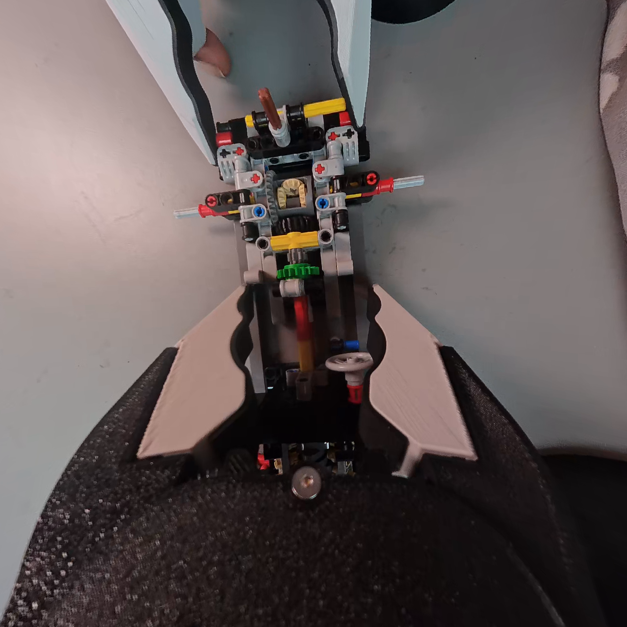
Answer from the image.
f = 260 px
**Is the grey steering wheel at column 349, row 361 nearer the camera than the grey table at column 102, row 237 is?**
Yes

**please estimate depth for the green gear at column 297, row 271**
13.0 centimetres

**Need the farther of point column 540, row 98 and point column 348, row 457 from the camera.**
Point column 540, row 98

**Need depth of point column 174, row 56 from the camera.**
10.6 centimetres

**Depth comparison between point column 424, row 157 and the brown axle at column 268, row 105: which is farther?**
Point column 424, row 157

